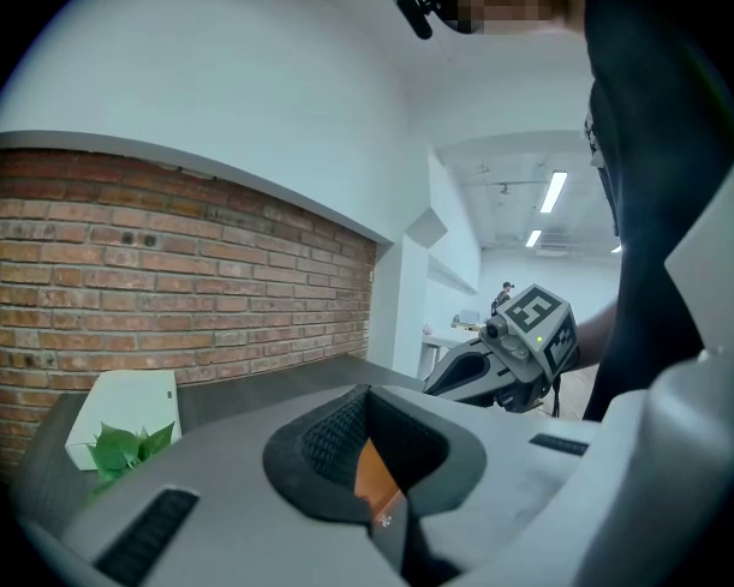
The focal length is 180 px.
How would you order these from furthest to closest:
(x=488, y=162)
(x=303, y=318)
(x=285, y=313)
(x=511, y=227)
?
(x=511, y=227), (x=488, y=162), (x=303, y=318), (x=285, y=313)

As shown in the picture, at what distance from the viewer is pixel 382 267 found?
114.0 centimetres

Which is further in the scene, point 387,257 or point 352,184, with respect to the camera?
point 387,257

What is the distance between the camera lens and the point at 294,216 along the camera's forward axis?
71.7cm

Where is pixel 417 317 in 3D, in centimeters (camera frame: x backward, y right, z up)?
(-125.9, 36.0, -17.1)

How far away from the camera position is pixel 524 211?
9.105 feet

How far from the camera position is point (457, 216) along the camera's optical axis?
2.392 meters

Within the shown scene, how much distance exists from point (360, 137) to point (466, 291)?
407.4 centimetres

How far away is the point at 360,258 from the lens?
107.7 cm

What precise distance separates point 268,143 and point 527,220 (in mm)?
4721

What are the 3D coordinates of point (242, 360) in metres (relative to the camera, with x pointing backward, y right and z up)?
(-0.576, -0.466, -0.249)

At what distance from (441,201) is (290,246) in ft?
3.314

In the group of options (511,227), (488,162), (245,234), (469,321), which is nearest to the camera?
(245,234)

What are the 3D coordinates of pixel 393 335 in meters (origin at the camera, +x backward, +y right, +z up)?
(-1.076, 0.160, -0.256)

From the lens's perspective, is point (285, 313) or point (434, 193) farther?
point (434, 193)

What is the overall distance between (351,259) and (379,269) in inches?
8.76

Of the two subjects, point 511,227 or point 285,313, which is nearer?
point 285,313

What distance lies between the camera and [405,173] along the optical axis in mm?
1036

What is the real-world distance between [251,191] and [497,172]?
309.9 centimetres

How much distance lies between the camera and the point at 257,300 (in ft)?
2.047

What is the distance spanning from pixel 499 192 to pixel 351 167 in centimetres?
312.1

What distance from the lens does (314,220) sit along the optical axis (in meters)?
0.795

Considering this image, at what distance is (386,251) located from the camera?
1127 mm
